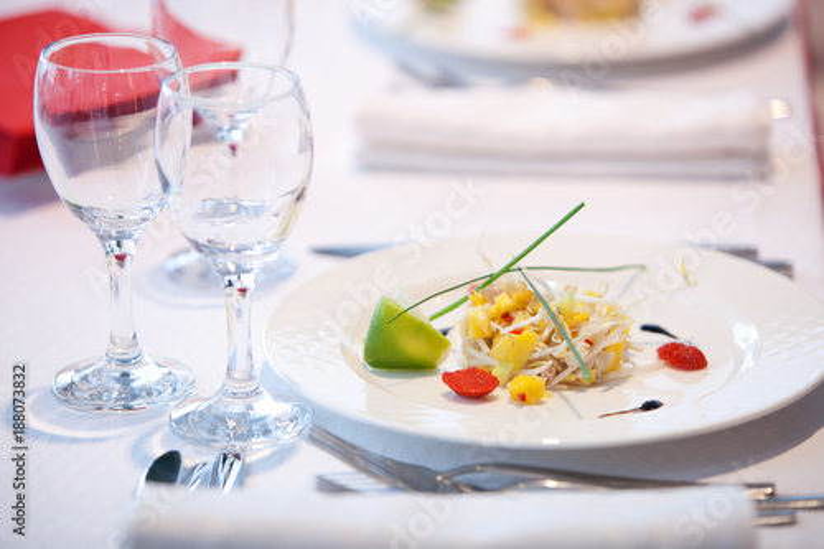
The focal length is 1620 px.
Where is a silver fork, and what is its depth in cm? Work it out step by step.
Position in the image: (506, 472)
Endpoints: (309, 436), (770, 495)
Size in pixels = √((770 - 309)² + (495 - 436)²) = 465 px
Real size ≈ 21.5 cm
Distance = focal length · real size / size in pixels = 1620 · 21.5 / 465 = 74.9 cm
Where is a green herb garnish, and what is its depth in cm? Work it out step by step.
Position in the image: (516, 271)
Endpoints: (388, 323), (641, 264)
Size in pixels = √((641 - 388)² + (323 - 264)²) = 260 px
Real size ≈ 14.0 cm
Distance = focal length · real size / size in pixels = 1620 · 14.0 / 260 = 87.2 cm
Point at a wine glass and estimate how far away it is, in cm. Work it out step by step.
Position in the image: (234, 218)
Endpoints: (231, 63), (241, 445)
Size in pixels = √((241 - 231)² + (445 - 63)²) = 382 px
Real size ≈ 17.7 cm
Distance = focal length · real size / size in pixels = 1620 · 17.7 / 382 = 75.1 cm
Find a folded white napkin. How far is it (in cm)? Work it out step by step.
Position in the image: (452, 521)
Endpoints: (135, 521), (753, 521)
Size in pixels = 753 - 135 = 618 px
Real size ≈ 25.5 cm
Distance = focal length · real size / size in pixels = 1620 · 25.5 / 618 = 66.8 cm
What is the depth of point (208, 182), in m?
0.739
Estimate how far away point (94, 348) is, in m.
0.903
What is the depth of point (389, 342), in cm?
83.9
